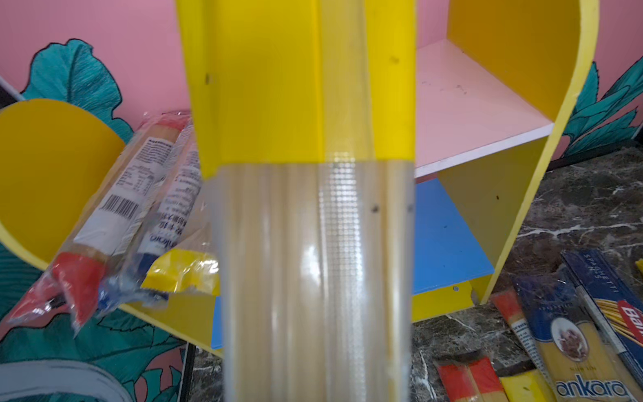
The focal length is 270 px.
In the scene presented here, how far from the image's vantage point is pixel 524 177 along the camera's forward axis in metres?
0.304

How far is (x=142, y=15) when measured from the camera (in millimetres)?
379

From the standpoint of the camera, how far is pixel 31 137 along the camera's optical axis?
0.277 meters

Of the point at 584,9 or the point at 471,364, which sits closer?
the point at 584,9

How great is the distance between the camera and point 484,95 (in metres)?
0.287

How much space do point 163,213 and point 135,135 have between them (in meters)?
0.162

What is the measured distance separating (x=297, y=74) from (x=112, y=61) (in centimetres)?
50.4

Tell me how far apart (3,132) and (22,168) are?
0.034m

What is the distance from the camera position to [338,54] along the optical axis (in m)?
0.064

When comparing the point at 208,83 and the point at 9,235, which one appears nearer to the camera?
the point at 208,83

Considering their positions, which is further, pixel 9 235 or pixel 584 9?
pixel 9 235

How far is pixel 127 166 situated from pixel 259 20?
325mm

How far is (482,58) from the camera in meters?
0.312

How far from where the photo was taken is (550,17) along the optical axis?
214mm

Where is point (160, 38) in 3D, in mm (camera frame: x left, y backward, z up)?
(245, -402, 230)

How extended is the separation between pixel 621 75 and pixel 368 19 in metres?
0.821

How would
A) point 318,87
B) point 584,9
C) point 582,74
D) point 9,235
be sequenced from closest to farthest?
point 318,87 → point 584,9 → point 582,74 → point 9,235

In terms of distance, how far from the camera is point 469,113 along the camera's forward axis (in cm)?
27.8

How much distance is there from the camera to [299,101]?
6.4 cm

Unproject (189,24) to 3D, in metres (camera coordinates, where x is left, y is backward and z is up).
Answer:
(0.032, -0.065, 0.041)

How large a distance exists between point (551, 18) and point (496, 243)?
28.5cm

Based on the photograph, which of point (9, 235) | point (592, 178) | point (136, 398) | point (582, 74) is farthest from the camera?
point (592, 178)

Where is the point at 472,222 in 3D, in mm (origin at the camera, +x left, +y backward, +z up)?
(-256, -475, -33)
